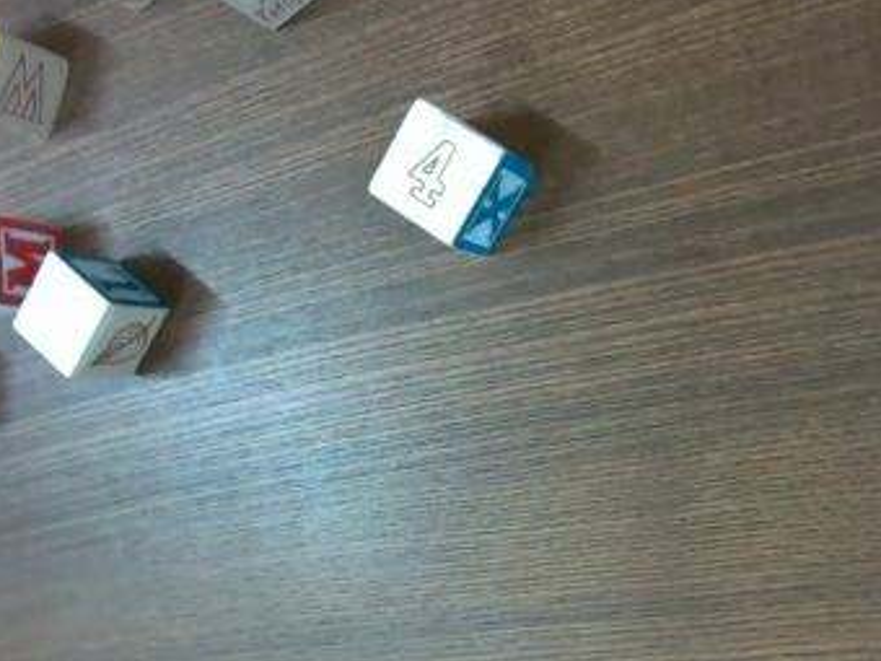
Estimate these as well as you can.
What's the depth of the block at pixel x=452, y=180 in this frame? A rough figure will do. Tell me briefly.
About 9 inches from the camera.

Width of the block at pixel x=452, y=180 greater than 0.67 inches? Reply YES or NO.
YES

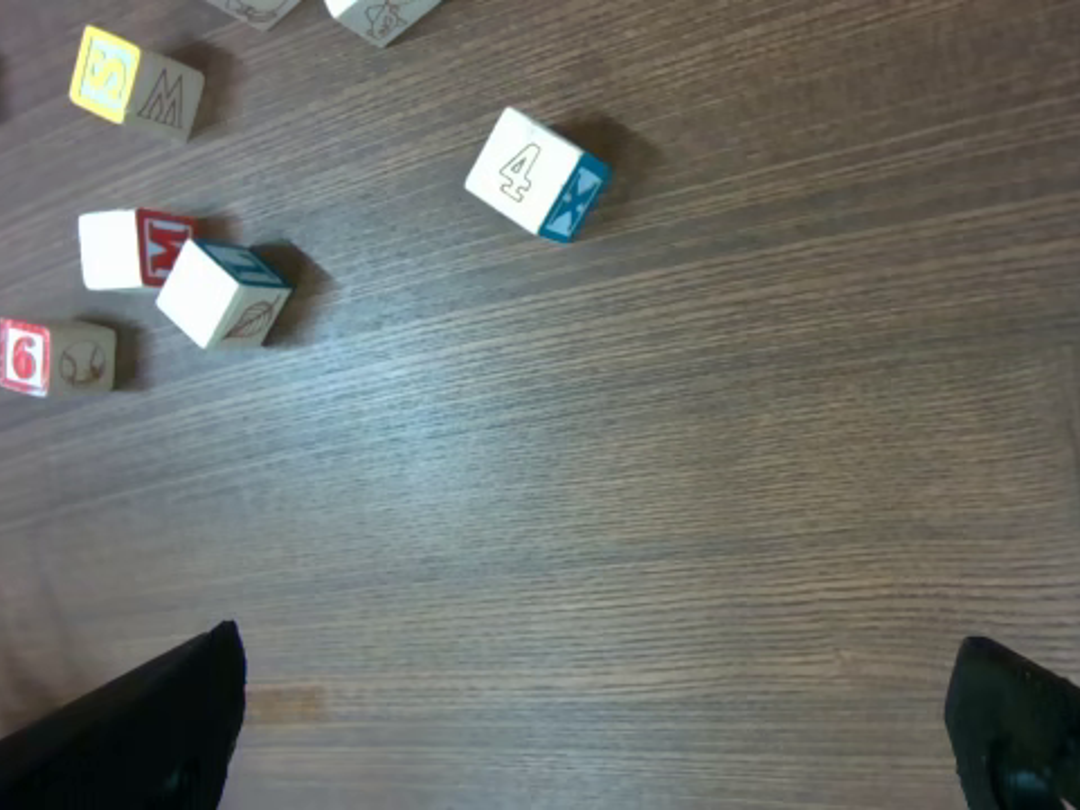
What's the depth of the block at pixel x=536, y=178 in this frame? A rough figure will do. Tell me briefly.
About 9 inches from the camera.

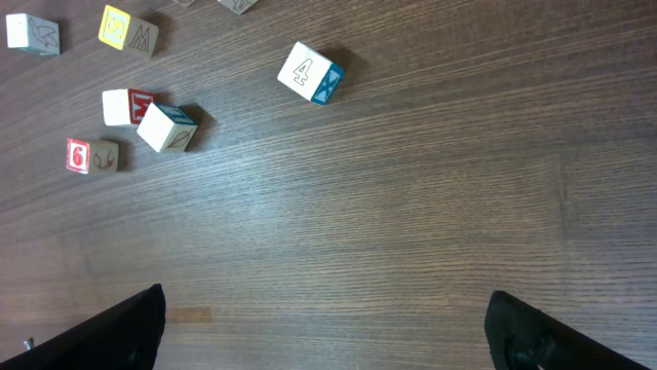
What's the depth of the block at pixel x=311, y=75 in this frame? A rough figure will do. Tell me briefly.
About 9 inches from the camera.

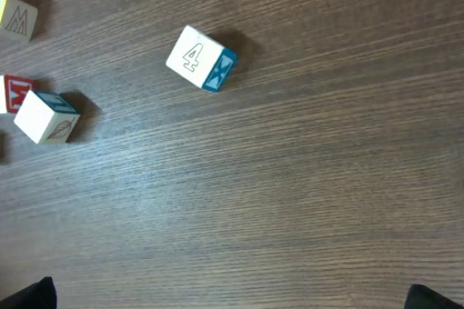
What's the depth of the cube at pixel x=47, y=116 in this frame? A rough figure will do. Tell me briefly.
About 11 inches from the camera.

